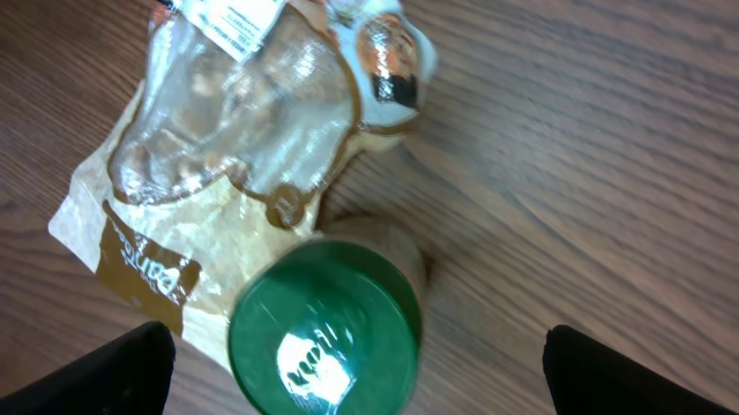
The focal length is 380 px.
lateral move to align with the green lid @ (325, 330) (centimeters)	left 1.3
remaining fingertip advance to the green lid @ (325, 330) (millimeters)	20
